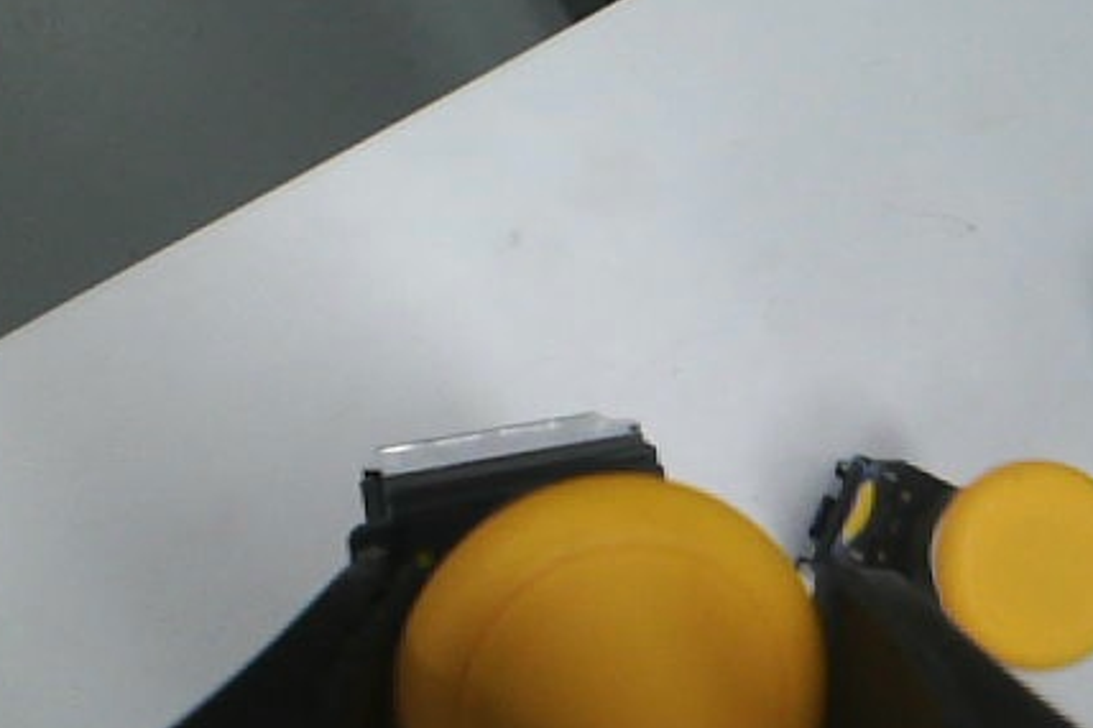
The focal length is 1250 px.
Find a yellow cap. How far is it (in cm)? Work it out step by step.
Location: (611, 652)
Edge pixels: (399, 697), (821, 697)
Size in the image = 821 - 399 = 422 px
Real size ~ 3.7 cm
Distance = focal length * real size / size in the image = 1250 * 3.7 / 422 = 11.0 cm
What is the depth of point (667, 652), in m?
0.105
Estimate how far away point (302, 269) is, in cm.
27.2
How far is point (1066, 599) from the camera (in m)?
0.222
